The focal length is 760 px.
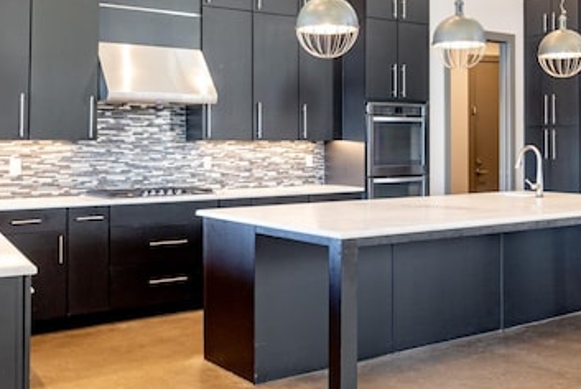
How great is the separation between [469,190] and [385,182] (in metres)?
2.58

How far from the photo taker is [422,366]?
441 cm

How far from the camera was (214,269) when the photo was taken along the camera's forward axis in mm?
4447

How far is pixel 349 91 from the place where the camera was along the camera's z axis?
6860mm

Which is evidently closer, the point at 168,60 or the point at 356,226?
the point at 356,226

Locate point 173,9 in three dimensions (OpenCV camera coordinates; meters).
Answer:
(-0.92, -1.46, 6.00)

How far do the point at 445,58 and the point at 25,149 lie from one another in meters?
3.26

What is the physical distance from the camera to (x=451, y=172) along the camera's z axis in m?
7.98

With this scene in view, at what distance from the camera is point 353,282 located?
11.5 feet

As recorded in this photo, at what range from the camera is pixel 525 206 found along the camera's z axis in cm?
477

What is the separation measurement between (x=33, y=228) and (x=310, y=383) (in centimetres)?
222

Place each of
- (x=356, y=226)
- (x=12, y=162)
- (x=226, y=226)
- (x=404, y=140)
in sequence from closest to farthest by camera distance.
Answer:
(x=356, y=226)
(x=226, y=226)
(x=12, y=162)
(x=404, y=140)

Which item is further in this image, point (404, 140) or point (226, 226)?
point (404, 140)

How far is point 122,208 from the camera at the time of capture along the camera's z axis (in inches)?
218

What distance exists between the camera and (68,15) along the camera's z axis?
18.1 feet

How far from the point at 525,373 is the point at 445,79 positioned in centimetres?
372

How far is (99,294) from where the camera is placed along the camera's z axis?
18.0ft

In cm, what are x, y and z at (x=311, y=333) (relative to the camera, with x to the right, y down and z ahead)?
(12, 77, 433)

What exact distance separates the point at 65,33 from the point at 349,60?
8.29 feet

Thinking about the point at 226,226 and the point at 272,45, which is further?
the point at 272,45

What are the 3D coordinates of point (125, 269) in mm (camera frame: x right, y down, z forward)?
(-1167, 526, 5576)

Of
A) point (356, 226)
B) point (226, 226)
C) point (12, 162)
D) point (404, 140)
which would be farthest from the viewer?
point (404, 140)

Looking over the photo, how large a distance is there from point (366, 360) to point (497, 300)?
1.16m
